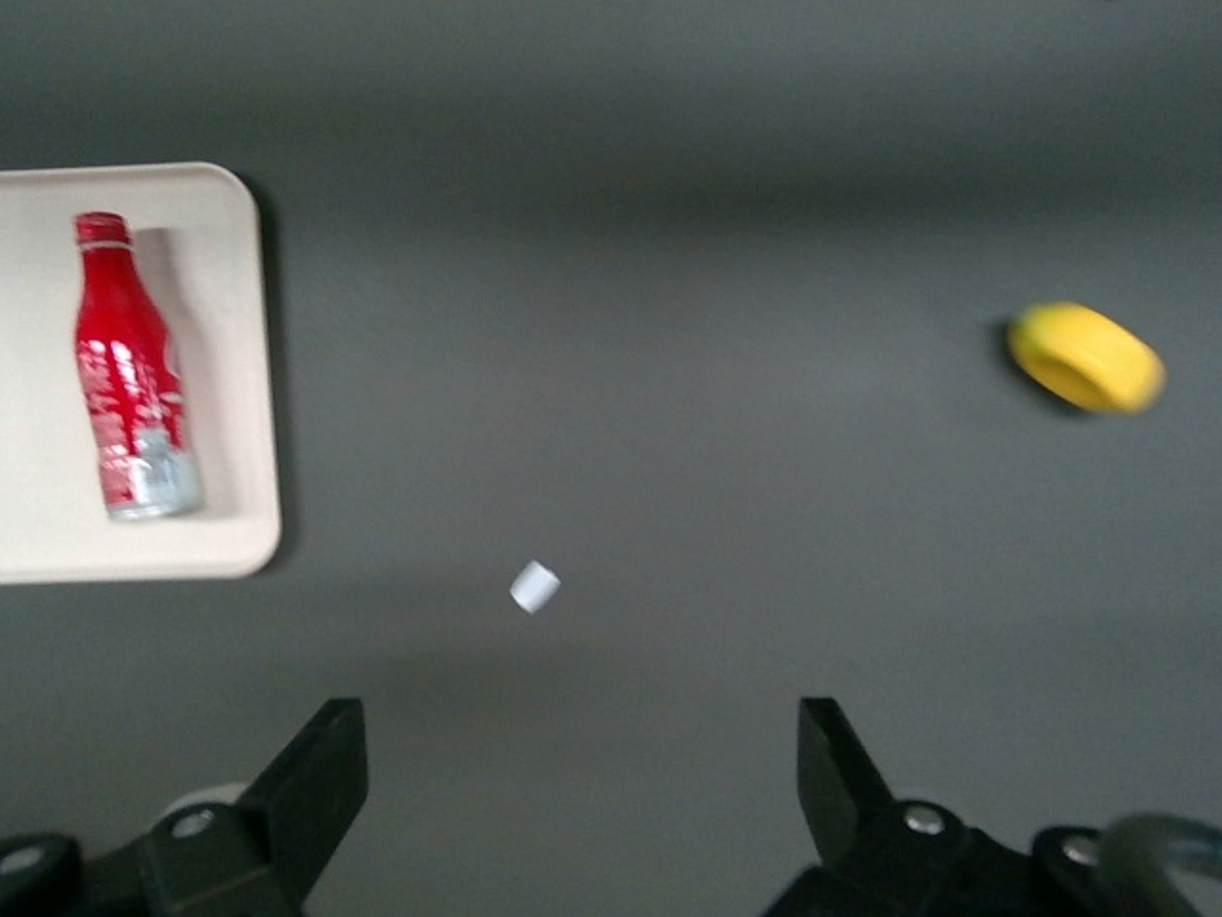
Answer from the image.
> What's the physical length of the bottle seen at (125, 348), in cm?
18.8 centimeters.
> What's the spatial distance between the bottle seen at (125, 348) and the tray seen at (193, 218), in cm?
9.9 centimeters.
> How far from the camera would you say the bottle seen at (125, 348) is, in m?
0.446 meters.
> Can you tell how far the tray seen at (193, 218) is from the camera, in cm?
47.9 centimeters.
